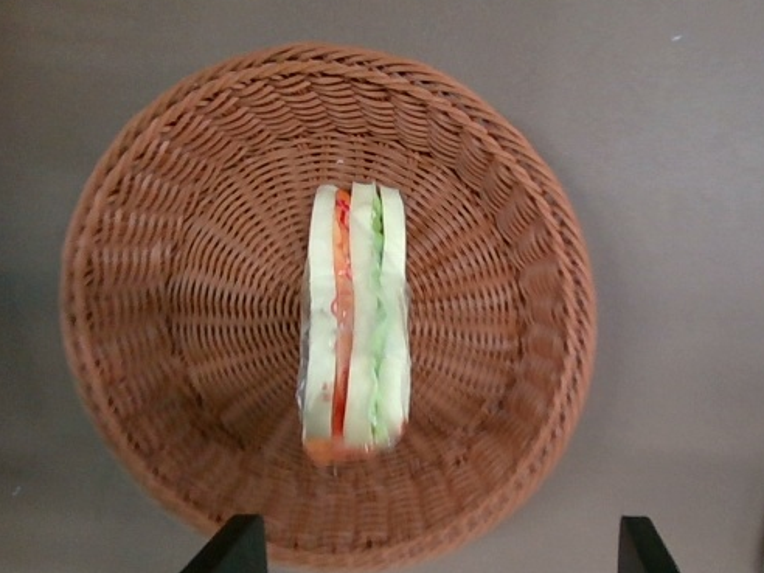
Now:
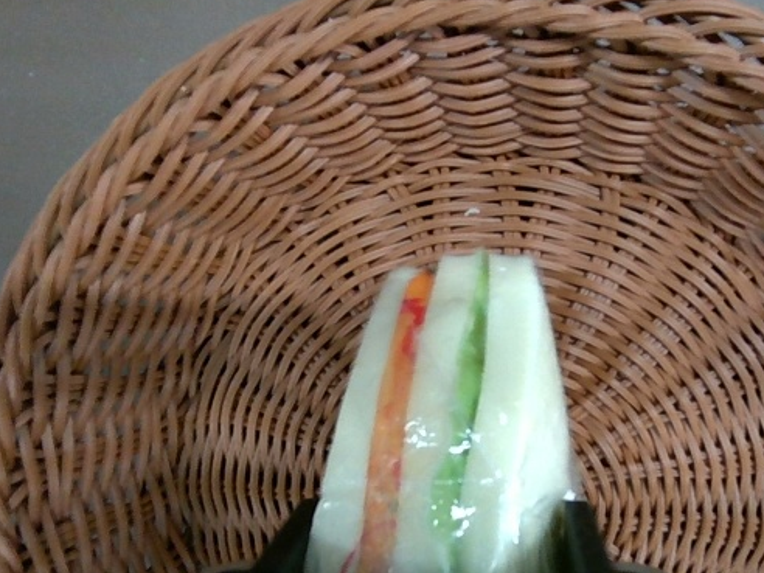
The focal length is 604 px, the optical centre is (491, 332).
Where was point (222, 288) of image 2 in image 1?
[203, 187]
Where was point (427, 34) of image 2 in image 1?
[314, 74]
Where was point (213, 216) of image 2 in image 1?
[202, 147]
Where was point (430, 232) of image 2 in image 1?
[317, 169]
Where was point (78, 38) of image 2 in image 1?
[132, 36]
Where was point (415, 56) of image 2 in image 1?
[309, 82]
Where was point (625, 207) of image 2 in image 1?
[419, 168]
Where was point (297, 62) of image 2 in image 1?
[251, 79]
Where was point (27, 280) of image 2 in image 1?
[107, 167]
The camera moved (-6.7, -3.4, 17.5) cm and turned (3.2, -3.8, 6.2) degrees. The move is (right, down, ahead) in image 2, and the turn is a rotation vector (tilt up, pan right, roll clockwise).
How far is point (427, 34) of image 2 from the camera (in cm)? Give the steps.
Same point in image 1: (314, 74)
Lens distortion: small
Without the rotation = (314, 74) rotated by (-3.2, 3.8, -6.2) degrees = (336, 135)
Shift in y = 135 − 34 = 101 px
Pixels from centre = 135 − 332 = -197 px
Depth = (focal length × move down − pixels from centre × move ahead) ÷ shift = (604 × (-3.4) − (-197) × 17.5) ÷ 101 = (-2053.6 − (-3447.5)) ÷ 101 = 1393.9 ÷ 101 = 13.8 cm
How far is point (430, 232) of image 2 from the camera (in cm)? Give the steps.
Same point in image 1: (317, 169)
Lens distortion: small
Without the rotation = (317, 169) rotated by (-3.2, 3.8, -6.2) degrees = (347, 224)
Shift in x = 347 − 430 = -83 px
Pixels from centre = 347 − 491 = -144 px
Depth = (focal length × move right − pixels from centre × move ahead) ÷ shift = (604 × (-6.7) − (-144) × 17.5) ÷ (-83) = (-4046.8 − (-2520)) ÷ (-83) = -1526.8 ÷ (-83) = 18.4 cm
